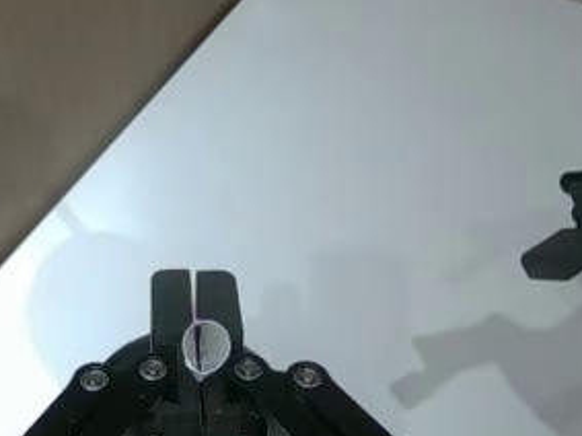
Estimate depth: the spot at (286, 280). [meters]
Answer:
0.508 meters.
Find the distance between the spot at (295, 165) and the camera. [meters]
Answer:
0.568 meters.
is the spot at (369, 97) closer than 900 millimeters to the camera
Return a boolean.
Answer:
True
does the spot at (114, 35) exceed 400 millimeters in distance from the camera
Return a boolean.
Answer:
True
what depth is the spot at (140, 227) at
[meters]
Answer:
0.520 meters.
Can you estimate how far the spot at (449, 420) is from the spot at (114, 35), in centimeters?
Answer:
30.3 centimeters.
